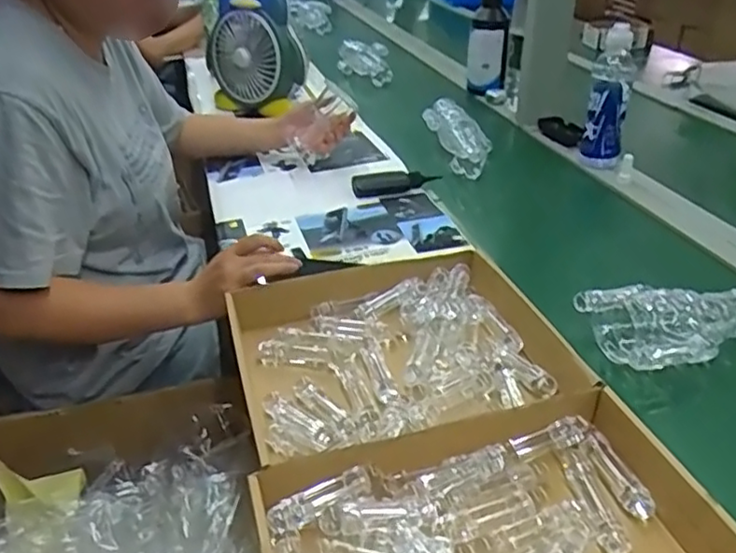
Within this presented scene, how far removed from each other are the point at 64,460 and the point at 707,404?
75.6cm

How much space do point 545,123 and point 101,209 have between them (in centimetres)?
89.1

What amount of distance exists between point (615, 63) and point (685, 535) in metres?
0.838

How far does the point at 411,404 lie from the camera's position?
0.616 m

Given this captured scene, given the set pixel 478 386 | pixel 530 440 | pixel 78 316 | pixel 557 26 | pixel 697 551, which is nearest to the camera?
pixel 697 551

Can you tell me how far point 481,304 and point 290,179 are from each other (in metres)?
0.544

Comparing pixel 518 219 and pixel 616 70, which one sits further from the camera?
pixel 518 219

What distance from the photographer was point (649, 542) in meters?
0.500

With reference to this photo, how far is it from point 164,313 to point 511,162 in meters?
0.896

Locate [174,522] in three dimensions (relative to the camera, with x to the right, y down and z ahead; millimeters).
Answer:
(-232, 294, 781)

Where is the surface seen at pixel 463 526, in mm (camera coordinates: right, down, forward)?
(73, 191, 499)

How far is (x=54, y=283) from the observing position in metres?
0.788

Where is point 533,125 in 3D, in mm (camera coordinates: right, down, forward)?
(345, -313, 1357)

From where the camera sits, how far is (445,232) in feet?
3.131

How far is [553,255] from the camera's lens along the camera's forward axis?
4.283 ft

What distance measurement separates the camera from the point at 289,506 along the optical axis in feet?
1.622

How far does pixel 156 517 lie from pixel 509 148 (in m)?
1.050

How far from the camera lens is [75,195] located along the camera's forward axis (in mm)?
805

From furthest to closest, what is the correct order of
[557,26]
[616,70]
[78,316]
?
[557,26] → [616,70] → [78,316]

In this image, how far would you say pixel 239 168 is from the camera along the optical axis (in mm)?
1203

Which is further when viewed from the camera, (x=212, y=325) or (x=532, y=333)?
(x=212, y=325)

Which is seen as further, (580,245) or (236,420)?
(580,245)

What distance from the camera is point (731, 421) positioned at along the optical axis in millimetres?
684
